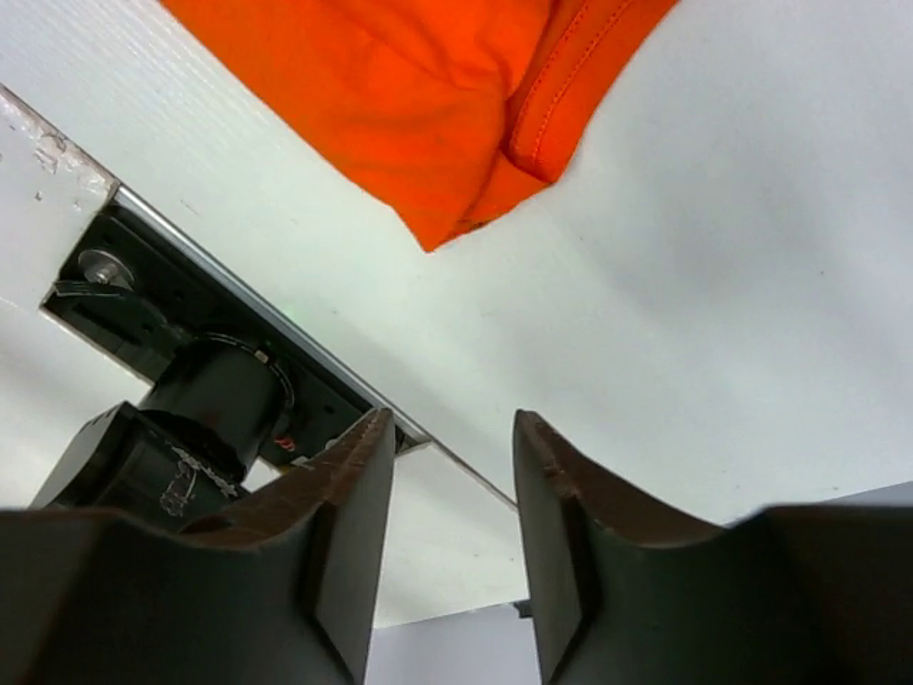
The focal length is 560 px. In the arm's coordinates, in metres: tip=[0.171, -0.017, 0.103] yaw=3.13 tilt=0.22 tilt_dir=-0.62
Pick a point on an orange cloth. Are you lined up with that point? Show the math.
Orange cloth: at (451, 106)
Going straight down, the gripper lands at: (499, 222)
Gap right in the picture ≈ -0.016 m
Gap up in the picture ≈ 0.050 m
Picture right, in the arm's axes = (cos(yaw), sin(yaw)) = (cos(3.13), sin(3.13)) = (-1.000, 0.012)
Picture up, in the arm's axes = (-sin(yaw), cos(yaw)) = (-0.012, -1.000)
Move = gap right * picture right + gap up * picture up = -0.016 * (-1.000, 0.012) + 0.050 * (-0.012, -1.000) = (0.015, -0.050) m
Goal = tip + move = (0.171, -0.017) + (0.015, -0.050) = (0.186, -0.067) m
Length of the move = sqrt(0.015^2 + (-0.050)^2) = 0.052 m
Lined up (within 0.02 m)? 0.052 >= 0.02, so no
